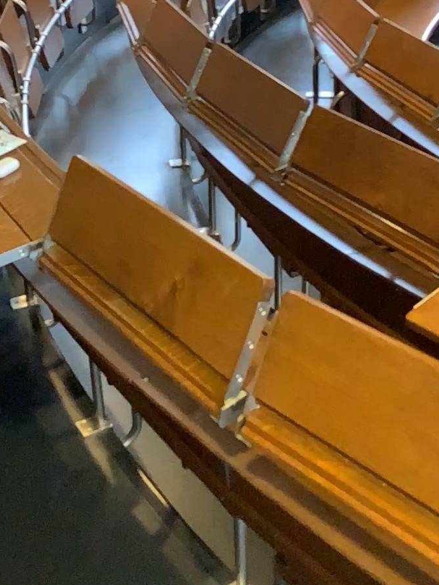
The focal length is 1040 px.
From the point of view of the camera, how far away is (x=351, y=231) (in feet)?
8.04

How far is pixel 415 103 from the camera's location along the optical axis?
350cm

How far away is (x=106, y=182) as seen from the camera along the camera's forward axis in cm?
180

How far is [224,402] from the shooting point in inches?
60.4

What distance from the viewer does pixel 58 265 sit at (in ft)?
6.30

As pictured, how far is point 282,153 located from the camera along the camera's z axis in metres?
2.61

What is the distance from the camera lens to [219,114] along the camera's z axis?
9.69 ft

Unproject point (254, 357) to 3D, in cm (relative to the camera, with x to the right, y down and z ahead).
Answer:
(5, 9, 149)

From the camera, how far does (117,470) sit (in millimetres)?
2543

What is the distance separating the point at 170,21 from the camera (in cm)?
326
